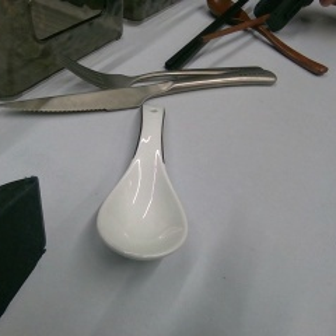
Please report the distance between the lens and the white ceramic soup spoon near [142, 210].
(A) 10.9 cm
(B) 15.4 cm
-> (B) 15.4 cm
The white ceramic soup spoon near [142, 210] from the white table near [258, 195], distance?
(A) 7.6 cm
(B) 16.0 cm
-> (A) 7.6 cm
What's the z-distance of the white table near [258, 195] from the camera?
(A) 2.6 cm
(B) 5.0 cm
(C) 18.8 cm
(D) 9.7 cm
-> (C) 18.8 cm
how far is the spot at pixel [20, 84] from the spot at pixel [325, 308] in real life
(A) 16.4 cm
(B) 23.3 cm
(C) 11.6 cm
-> (B) 23.3 cm
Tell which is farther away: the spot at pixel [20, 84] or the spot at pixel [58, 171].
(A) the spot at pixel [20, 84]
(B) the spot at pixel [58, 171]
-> (A) the spot at pixel [20, 84]
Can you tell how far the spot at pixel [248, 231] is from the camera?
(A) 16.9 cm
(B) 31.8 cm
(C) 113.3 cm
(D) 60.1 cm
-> (A) 16.9 cm
